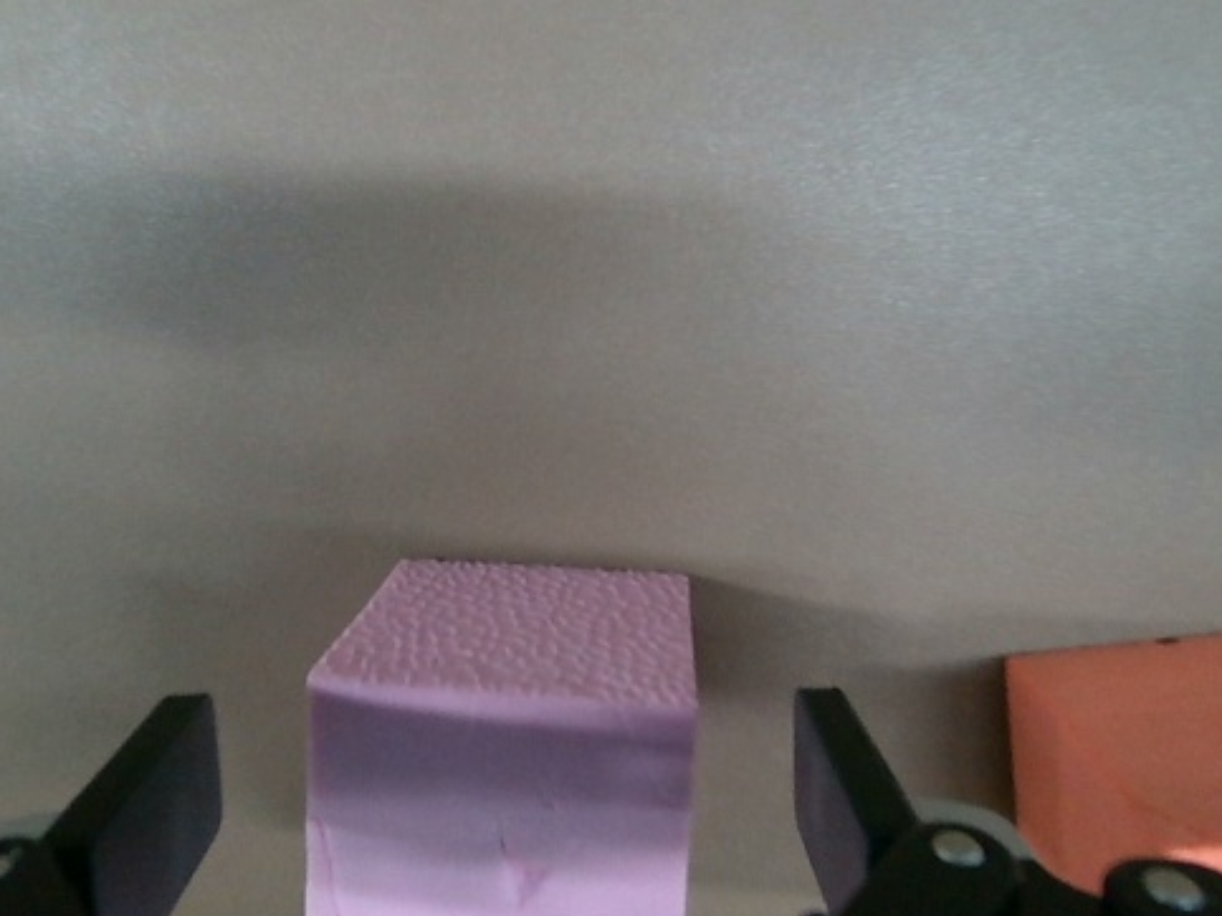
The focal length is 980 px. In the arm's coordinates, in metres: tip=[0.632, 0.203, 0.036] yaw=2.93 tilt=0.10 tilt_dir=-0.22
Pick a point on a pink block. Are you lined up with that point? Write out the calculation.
Pink block: pixel (502, 737)
Where the gripper would land: (508, 704)
Gap right in the picture: about 0.002 m
Gap up in the picture: about 0.004 m
Picture right, in the arm's axes = (cos(yaw), sin(yaw)) = (cos(2.93), sin(2.93)) = (-0.978, 0.210)
Picture up, in the arm's axes = (-sin(yaw), cos(yaw)) = (-0.210, -0.978)
Move = gap right * picture right + gap up * picture up = 0.002 * (-0.978, 0.210) + 0.004 * (-0.210, -0.978) = (-0.003, -0.003) m
Goal = tip + move = (0.632, 0.203) + (-0.003, -0.003) = (0.629, 0.200) m
Distance to move = sqrt((-0.003)^2 + (-0.003)^2) = 0.004 m
Lined up (within 0.02 m)? 0.004 < 0.02, so yes
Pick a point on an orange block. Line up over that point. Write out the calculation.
Orange block: pixel (1185, 765)
Where the gripper would land: (508, 704)
Gap right in the picture: about 0.111 m
Gap up in the picture: about -0.009 m
Picture right, in the arm's axes = (cos(yaw), sin(yaw)) = (cos(2.93), sin(2.93)) = (-0.978, 0.210)
Picture up, in the arm's axes = (-sin(yaw), cos(yaw)) = (-0.210, -0.978)
Move = gap right * picture right + gap up * picture up = 0.111 * (-0.978, 0.210) + (-0.009) * (-0.210, -0.978) = (-0.107, 0.032) m
Goal = tip + move = (0.632, 0.203) + (-0.107, 0.032) = (0.525, 0.235) m
Distance to move = sqrt((-0.107)^2 + 0.032^2) = 0.112 m
Lined up to begin with (within 0.02 m)? 0.112 >= 0.02, so no
